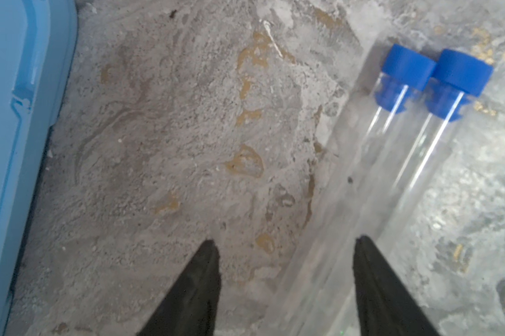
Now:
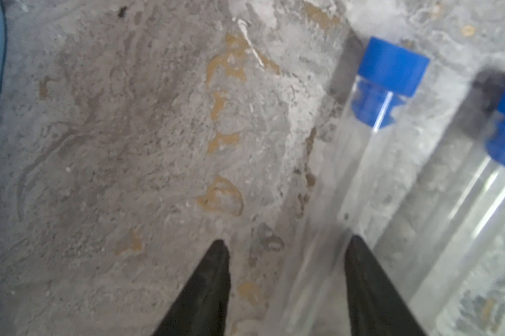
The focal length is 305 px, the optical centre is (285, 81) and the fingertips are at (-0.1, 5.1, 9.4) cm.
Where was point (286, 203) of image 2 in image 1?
[297, 166]
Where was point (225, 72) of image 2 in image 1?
[252, 61]
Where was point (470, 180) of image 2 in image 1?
[434, 143]
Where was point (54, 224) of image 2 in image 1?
[104, 187]
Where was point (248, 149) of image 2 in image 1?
[268, 123]
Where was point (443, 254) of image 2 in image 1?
[420, 205]
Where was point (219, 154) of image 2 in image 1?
[244, 127]
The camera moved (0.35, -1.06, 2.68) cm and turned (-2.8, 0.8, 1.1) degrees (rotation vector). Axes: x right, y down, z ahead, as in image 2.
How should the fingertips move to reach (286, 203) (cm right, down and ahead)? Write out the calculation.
Same point in image 1: (297, 166)
Lens distortion: small
Without the rotation = (297, 166) rotated by (2.8, -0.8, -1.1) degrees = (294, 150)
Parallax in y = 150 − 203 = -53 px
Pixels from centre = 150 − 81 = 69 px
Depth = (focal length × move down − pixels from centre × move ahead) / parallax = (305 × (-1.06) − 69 × 2.68) / (-53) = (-323.3 − 184.92) / (-53) = -508.22 / (-53) = 9.6 cm
Right of the camera ≈ 0.0 cm
Down from the camera ≈ 3.6 cm
From the fingertips = (right, down, depth) − fingertips = (0.0, 3.6, 9.6) − (-0.1, 5.1, 9.4) = (0.1, -1.5, 0.2) cm
Between the fingers? maybe
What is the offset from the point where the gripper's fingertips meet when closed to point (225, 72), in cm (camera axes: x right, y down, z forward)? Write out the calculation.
Same point in image 1: (252, 61)
Lens distortion: small
Without the rotation = (252, 61) rotated by (2.8, -0.8, -1.1) degrees = (247, 47)
Parallax in y = 47 − 72 = -25 px
Pixels from centre = 47 − 81 = -34 px
Depth = (focal length × move down − pixels from centre × move ahead) / parallax = (305 × (-1.06) − (-34) × 2.68) / (-25) = (-323.3 − (-91.12)) / (-25) = -232.18 / (-25) = 9.3 cm
Right of the camera = (x − centre x) × depth / focal length = (225 − 285) × 9.3 / 305 = -1.8 cm
Down from the camera = (y − centre y) × depth / focal length = (72 − 81) × 9.3 / 305 = -0.3 cm
From the fingertips = (right, down, depth) − fingertips = (-1.8, -0.3, 9.3) − (-0.1, 5.1, 9.4) = (-1.7, -5.4, -0.1) cm
Between the fingers? no
